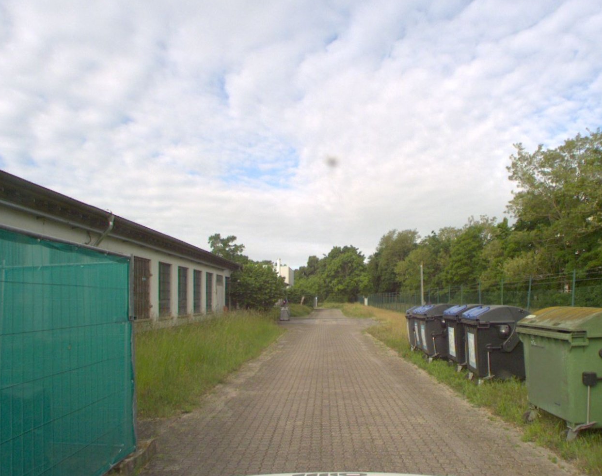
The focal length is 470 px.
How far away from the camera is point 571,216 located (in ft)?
121

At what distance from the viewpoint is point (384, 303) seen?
65421mm

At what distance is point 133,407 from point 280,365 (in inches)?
292

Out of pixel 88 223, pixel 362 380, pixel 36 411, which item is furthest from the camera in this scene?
pixel 88 223

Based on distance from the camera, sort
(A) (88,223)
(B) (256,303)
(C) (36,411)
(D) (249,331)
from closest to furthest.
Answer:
1. (C) (36,411)
2. (A) (88,223)
3. (D) (249,331)
4. (B) (256,303)

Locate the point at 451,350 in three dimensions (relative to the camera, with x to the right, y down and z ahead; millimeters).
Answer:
(3297, 2430, 9897)

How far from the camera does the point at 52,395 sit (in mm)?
3141

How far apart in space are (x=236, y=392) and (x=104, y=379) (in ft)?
14.4

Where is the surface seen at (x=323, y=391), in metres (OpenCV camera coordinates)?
(0.40, 2.61, 7.83)

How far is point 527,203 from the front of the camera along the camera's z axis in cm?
3907

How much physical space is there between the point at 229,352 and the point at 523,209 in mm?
34616

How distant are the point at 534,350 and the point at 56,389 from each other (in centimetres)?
482

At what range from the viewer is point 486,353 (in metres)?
7.60

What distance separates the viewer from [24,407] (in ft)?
9.23

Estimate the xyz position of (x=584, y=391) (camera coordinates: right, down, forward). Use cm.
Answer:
(289, 154, 450)

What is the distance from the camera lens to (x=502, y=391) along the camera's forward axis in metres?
6.90

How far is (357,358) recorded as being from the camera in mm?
12731

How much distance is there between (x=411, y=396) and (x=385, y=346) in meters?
9.32

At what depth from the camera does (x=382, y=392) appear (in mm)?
7668

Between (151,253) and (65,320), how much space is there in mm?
15656

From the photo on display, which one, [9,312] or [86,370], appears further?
[86,370]

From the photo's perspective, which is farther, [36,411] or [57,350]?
[57,350]

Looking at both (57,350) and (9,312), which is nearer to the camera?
(9,312)
